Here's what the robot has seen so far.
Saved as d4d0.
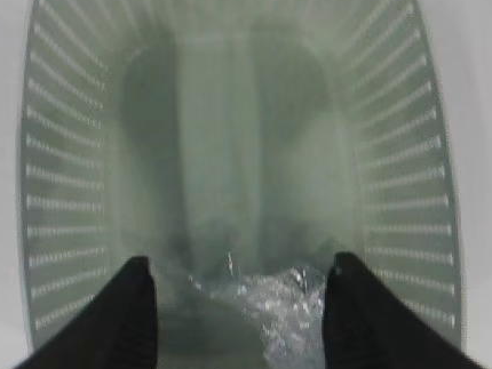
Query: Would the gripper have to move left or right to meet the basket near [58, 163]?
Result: left
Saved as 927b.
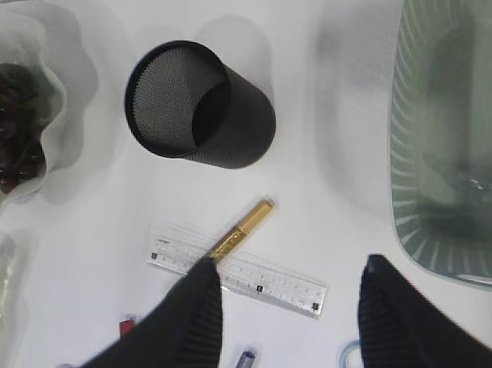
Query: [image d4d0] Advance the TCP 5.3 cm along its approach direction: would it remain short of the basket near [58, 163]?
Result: yes
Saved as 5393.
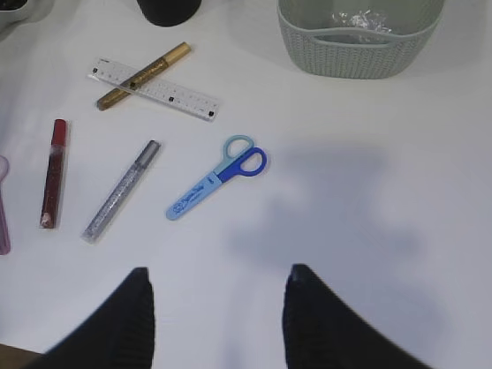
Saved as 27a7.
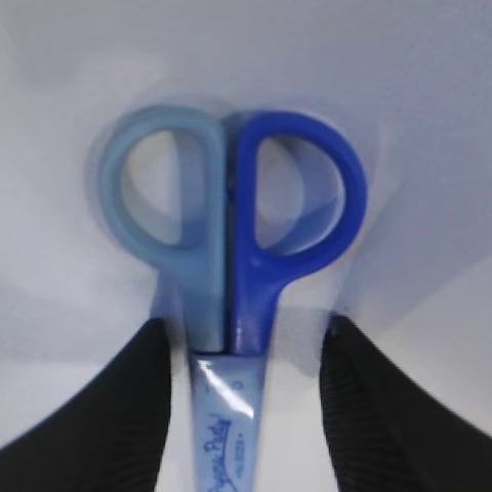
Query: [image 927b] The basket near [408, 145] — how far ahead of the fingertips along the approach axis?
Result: approximately 22.2 cm
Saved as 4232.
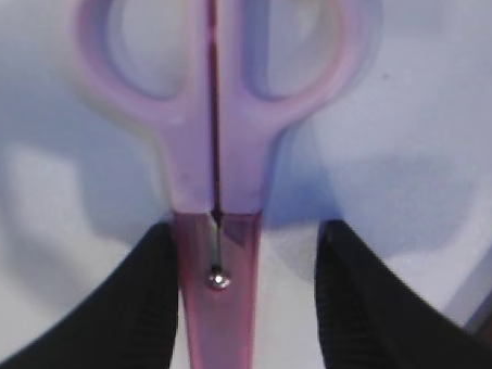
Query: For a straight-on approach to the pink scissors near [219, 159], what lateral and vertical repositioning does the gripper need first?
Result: left: 0.5 cm; up: 2.3 cm
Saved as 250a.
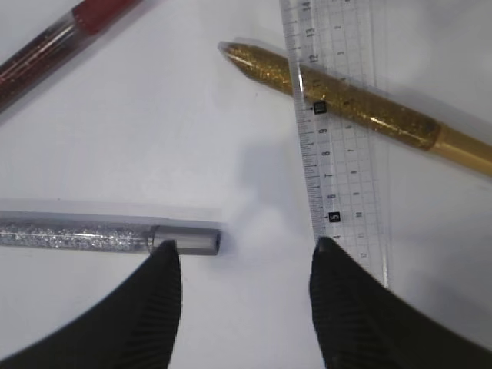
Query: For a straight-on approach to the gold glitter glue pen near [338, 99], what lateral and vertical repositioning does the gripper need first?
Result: right: 4.1 cm; up: 3.4 cm
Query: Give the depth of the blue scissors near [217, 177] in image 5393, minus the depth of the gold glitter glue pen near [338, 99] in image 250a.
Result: 30.0 cm
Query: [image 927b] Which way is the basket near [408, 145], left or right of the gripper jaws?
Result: right
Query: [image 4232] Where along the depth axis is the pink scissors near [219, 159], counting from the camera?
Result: approximately 10.8 cm
